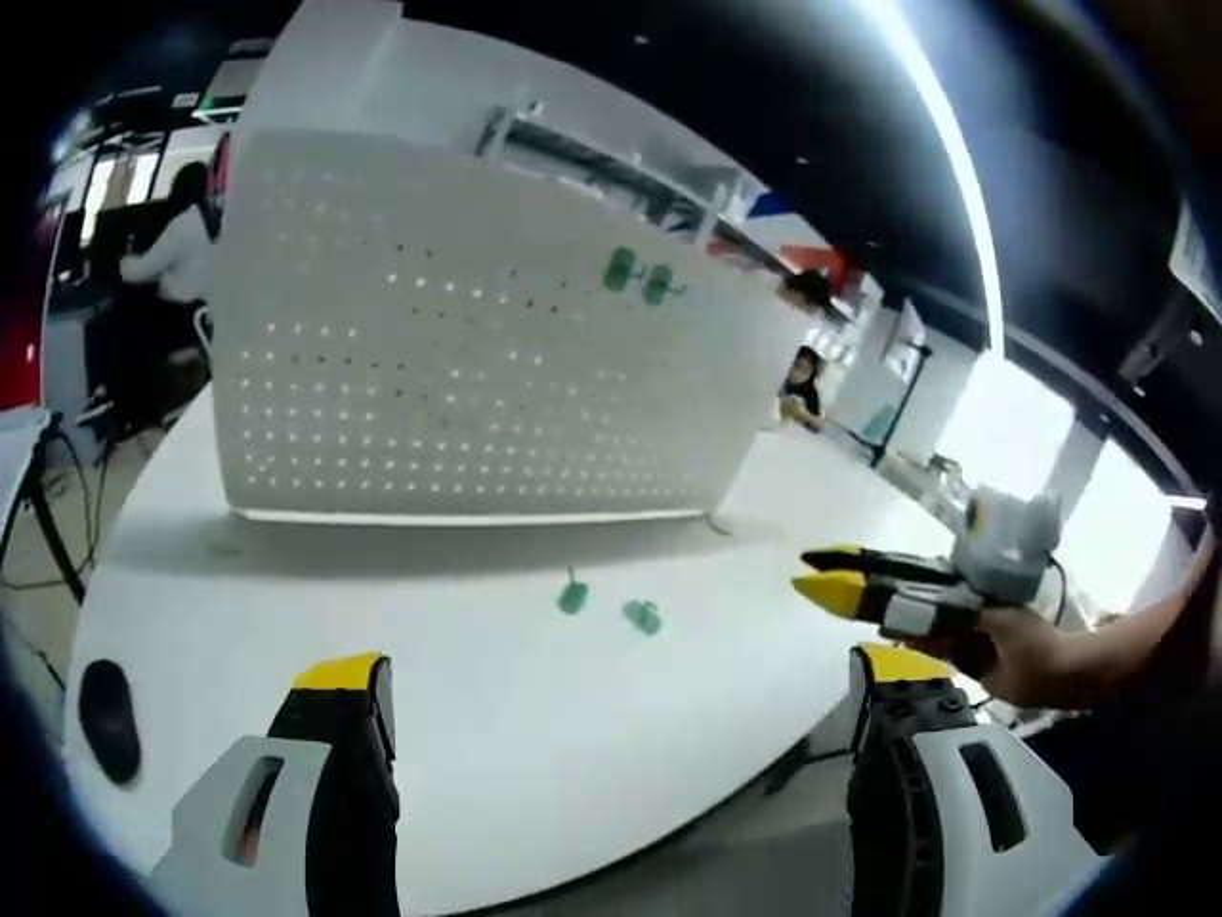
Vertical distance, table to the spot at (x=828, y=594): 19 cm
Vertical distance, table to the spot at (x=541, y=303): 26 cm
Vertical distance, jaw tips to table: 21 cm
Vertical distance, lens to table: 31 cm
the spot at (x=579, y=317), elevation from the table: 26 cm
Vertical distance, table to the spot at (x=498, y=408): 15 cm
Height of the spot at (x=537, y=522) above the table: 0 cm
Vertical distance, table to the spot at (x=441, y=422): 13 cm
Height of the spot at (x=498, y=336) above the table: 22 cm
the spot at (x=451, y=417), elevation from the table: 14 cm
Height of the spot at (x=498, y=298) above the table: 26 cm
